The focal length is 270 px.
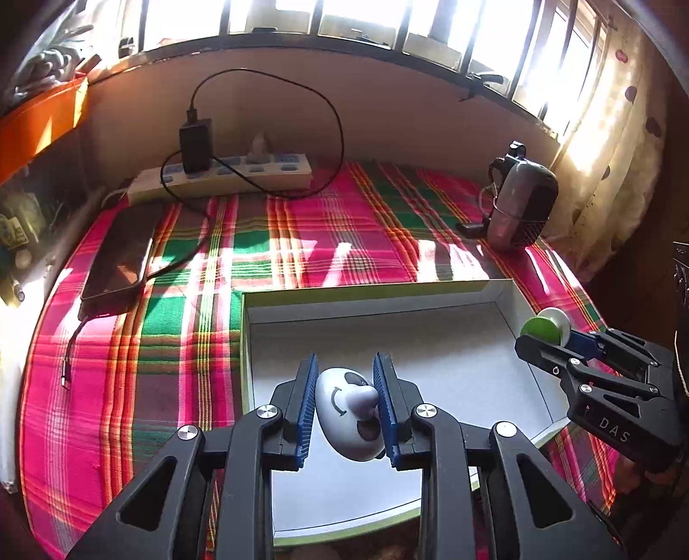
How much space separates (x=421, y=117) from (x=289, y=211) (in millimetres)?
317

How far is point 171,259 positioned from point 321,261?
0.476ft

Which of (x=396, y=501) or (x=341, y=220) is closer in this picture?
(x=396, y=501)

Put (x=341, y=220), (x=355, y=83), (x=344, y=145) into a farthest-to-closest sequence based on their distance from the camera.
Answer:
(x=344, y=145)
(x=355, y=83)
(x=341, y=220)

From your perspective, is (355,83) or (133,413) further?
(355,83)

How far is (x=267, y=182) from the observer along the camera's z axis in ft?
0.987

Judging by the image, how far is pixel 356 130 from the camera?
0.391 meters

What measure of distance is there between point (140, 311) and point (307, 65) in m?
0.389

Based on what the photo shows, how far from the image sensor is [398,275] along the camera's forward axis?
9.73 inches

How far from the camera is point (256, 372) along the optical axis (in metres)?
0.161

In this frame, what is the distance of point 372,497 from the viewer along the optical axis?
12.1 cm

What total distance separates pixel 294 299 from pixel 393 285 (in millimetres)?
70

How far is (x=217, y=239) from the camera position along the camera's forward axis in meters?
0.239

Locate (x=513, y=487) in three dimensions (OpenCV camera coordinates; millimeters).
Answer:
(41, 47, 42)

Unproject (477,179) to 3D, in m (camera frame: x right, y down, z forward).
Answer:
(0.304, -0.258, 0.513)

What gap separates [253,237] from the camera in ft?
0.812

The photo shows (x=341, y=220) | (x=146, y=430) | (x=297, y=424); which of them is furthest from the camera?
(x=341, y=220)

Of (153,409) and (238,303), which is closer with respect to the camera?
(153,409)

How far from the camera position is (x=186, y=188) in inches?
10.58

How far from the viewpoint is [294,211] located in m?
0.288

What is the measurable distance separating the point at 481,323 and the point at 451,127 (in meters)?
0.400

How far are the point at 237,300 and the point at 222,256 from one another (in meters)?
0.055

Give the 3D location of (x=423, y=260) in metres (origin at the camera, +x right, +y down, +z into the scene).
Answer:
(0.083, -0.034, 0.271)
